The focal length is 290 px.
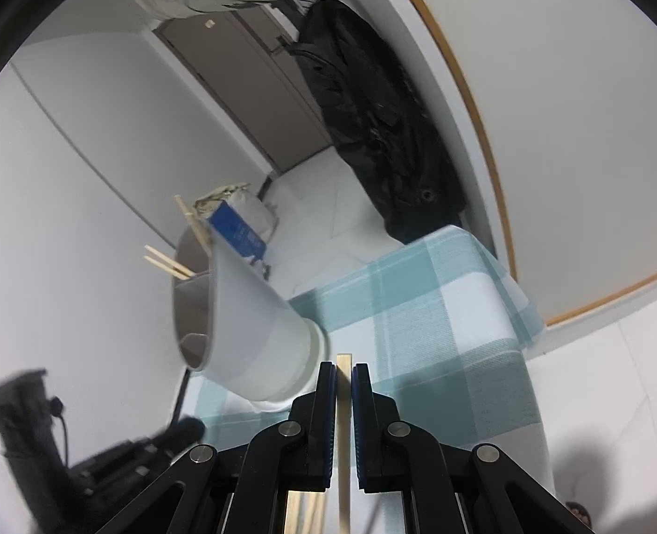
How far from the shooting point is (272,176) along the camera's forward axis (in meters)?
2.665

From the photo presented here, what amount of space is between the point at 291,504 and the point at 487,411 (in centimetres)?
18.3

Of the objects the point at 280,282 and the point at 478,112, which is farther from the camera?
the point at 280,282

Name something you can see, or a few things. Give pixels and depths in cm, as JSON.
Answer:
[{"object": "holder", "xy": [253, 327], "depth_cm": 22.5}, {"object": "black coat", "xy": [384, 127], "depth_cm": 35.9}]

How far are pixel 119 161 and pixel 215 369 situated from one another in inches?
62.53

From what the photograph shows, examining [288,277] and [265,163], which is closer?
[288,277]

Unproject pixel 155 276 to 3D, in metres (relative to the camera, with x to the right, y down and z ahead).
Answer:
(-0.858, 0.025, 1.238)

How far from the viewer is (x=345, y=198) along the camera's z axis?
153.2cm

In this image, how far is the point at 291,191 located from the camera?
2138 mm

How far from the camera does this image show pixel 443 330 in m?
0.229

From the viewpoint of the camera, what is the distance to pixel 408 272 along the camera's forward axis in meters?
0.300

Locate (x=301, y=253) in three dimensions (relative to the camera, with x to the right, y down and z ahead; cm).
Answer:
(-13.3, -6.7, 139.7)

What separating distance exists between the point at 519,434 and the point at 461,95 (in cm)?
27.2

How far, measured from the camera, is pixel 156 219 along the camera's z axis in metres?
1.346

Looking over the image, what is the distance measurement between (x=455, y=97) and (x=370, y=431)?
0.258m

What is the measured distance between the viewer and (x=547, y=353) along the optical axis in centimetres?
48.9

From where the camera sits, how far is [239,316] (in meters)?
0.216

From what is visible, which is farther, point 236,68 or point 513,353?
point 236,68
